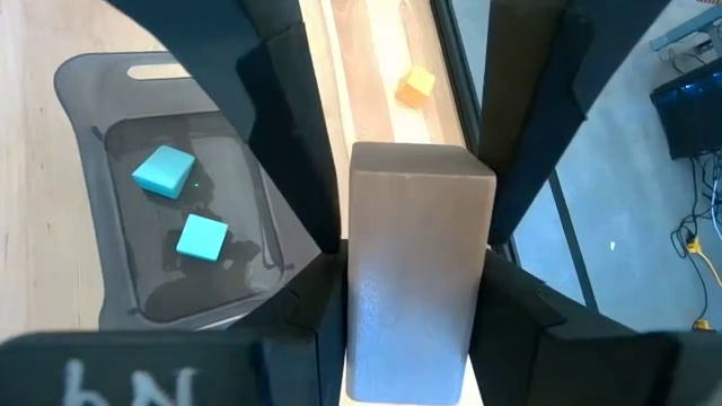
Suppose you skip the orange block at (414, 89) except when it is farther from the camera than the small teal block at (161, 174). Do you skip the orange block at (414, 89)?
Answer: no
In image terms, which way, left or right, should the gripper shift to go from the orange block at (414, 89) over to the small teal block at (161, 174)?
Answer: left
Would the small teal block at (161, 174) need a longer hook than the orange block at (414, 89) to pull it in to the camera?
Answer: no
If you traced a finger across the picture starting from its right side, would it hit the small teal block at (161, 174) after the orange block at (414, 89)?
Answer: yes
